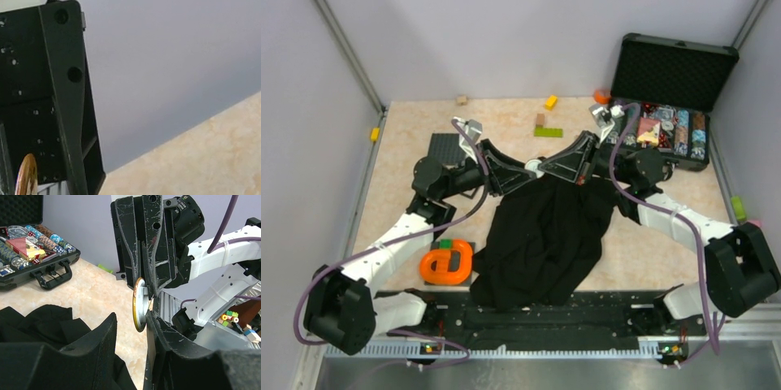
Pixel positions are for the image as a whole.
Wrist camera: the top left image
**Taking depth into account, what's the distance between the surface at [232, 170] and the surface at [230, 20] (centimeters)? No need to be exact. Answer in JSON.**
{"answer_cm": 27}

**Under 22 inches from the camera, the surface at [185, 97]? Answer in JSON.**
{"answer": false}

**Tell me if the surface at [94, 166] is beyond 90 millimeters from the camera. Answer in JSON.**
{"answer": true}

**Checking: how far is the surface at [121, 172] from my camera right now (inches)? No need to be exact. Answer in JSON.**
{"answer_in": 30}

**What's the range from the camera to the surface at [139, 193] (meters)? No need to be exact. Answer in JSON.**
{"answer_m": 0.68}

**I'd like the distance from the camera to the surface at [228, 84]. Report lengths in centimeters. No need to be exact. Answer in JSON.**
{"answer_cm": 81}

